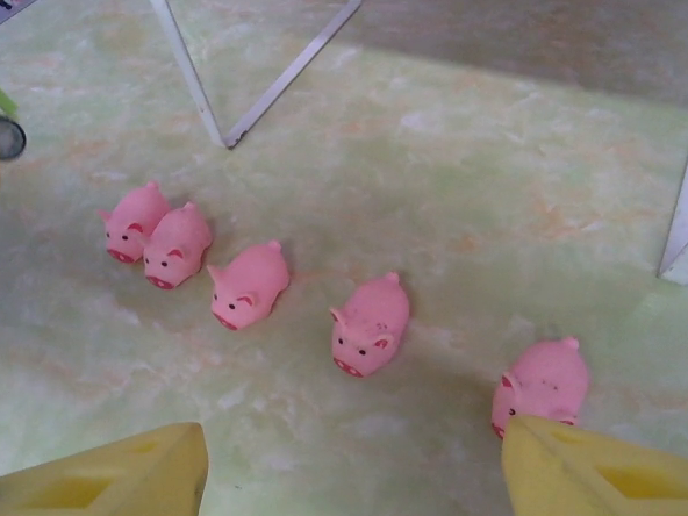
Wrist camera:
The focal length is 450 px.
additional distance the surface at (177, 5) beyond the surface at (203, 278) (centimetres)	19.0
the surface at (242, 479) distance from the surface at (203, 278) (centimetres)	11.3
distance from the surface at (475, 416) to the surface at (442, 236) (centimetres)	10.0
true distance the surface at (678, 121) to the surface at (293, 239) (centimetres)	25.1
